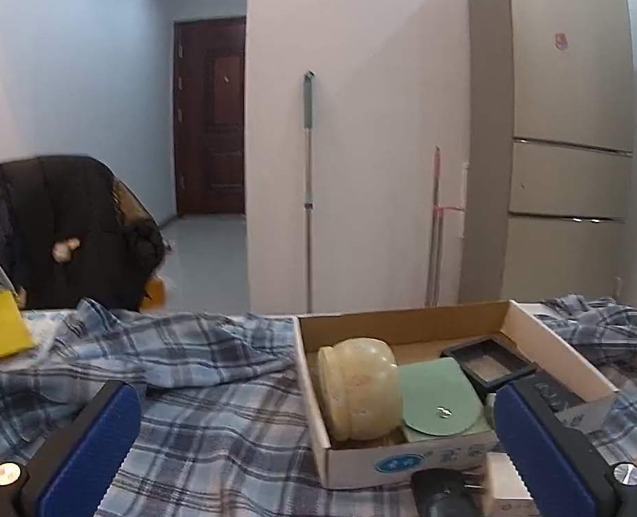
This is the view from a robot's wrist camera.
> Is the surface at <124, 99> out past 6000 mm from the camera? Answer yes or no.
no
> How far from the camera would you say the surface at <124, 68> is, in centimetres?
294.8 cm
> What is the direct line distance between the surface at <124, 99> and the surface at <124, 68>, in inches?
10.7 in
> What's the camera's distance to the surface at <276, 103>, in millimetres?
1665 mm
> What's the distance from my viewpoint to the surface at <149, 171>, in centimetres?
366.6 cm
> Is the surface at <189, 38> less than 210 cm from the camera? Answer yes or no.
no
